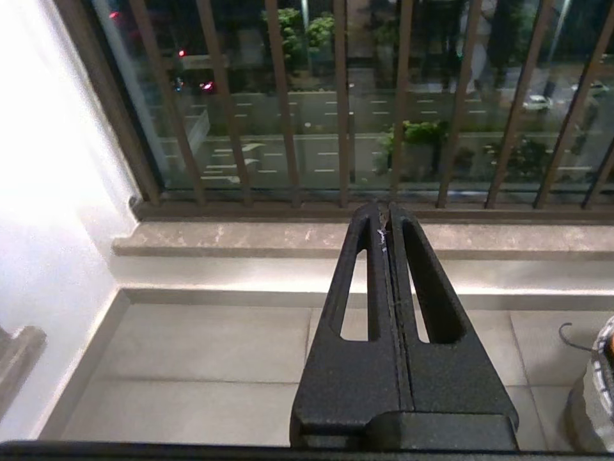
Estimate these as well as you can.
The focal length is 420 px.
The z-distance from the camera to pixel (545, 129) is 34.9 inches.
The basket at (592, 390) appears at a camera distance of 28.4 inches.
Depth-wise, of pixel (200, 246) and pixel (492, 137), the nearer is pixel (492, 137).
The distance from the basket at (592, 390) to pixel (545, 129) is 21.6 inches.
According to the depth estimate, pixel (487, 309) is 46.0 inches from the camera.
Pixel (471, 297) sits 44.9 inches from the camera.
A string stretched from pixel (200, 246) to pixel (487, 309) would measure 32.0 inches.
